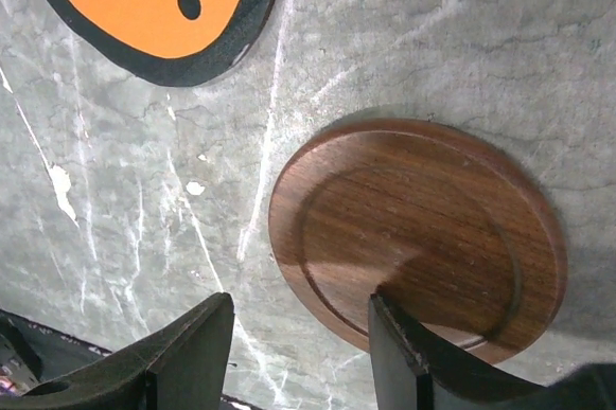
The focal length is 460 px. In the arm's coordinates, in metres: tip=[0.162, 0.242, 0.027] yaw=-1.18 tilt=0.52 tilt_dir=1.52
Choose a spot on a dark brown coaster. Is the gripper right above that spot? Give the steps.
Dark brown coaster: at (410, 216)
Where the gripper would land: (319, 277)
Gap right in the image ≈ 0.028 m
Gap up in the image ≈ 0.034 m
Image right, in the arm's axes = (cos(yaw), sin(yaw)) = (cos(-1.18), sin(-1.18)) = (0.381, -0.925)
Image up, in the arm's axes = (-sin(yaw), cos(yaw)) = (0.925, 0.381)
Move = gap right · image right + gap up · image up = 0.028 · (0.381, -0.925) + 0.034 · (0.925, 0.381) = (0.042, -0.013) m
Goal = tip + move = (0.162, 0.242) + (0.042, -0.013) = (0.204, 0.229) m
Length of the move = √(0.042² + (-0.013)²) = 0.044 m
Lined up (within 0.02 m)? 0.044 ≥ 0.02, so no
